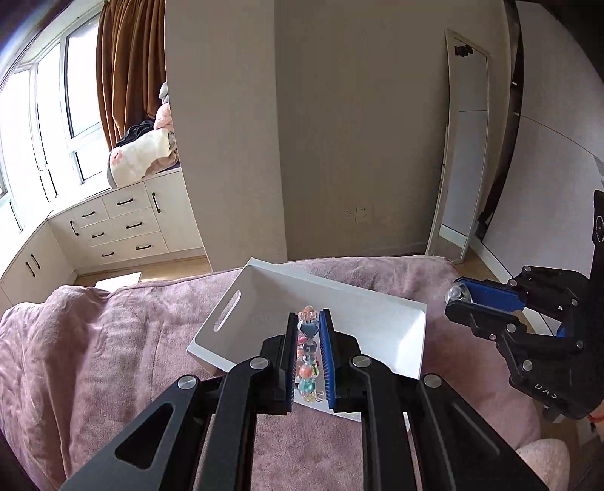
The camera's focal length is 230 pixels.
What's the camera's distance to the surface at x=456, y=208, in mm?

Roughly 1298 mm.

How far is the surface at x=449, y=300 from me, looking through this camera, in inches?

Roughly 5.1 in.

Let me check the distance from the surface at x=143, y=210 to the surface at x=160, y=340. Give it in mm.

Roughly 1101 mm.

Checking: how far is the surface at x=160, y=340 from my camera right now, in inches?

Roughly 14.4 in.

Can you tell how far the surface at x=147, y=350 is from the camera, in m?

Roughly 0.345 m.

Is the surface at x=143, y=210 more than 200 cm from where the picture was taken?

Nope.

